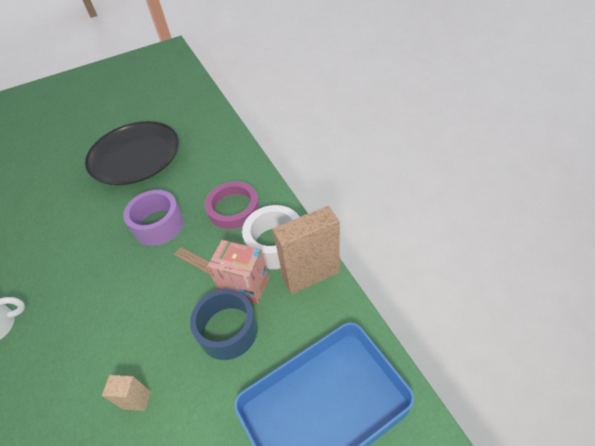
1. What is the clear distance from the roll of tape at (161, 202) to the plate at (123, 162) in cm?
6.6
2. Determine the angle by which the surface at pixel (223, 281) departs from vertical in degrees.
0
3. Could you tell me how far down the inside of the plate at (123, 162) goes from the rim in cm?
1.9
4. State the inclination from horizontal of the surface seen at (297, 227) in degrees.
0
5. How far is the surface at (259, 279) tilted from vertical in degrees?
0
